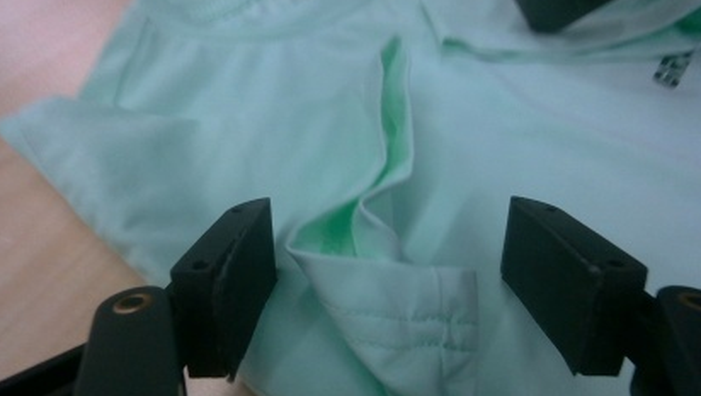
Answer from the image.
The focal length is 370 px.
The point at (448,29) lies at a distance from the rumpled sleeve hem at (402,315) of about 132 millimeters.
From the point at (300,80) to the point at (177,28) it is 64 millimeters.
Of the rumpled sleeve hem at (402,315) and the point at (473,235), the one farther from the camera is the point at (473,235).
